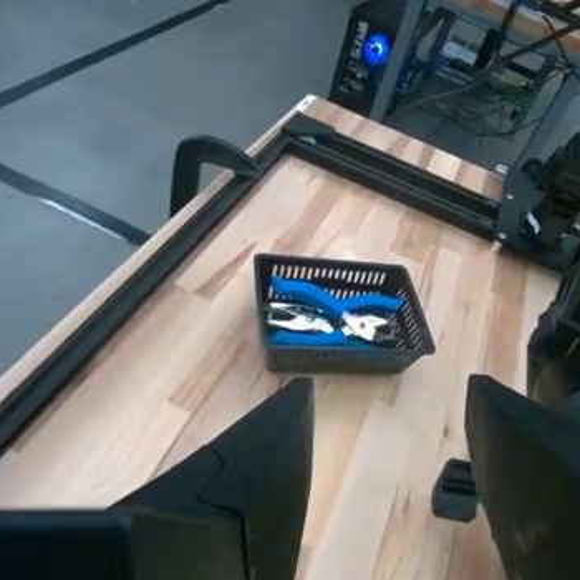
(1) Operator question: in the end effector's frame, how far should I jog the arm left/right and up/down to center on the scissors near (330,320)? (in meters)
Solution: left: 0.027m; down: 0.133m
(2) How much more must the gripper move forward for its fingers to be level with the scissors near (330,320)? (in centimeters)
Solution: 37.6cm
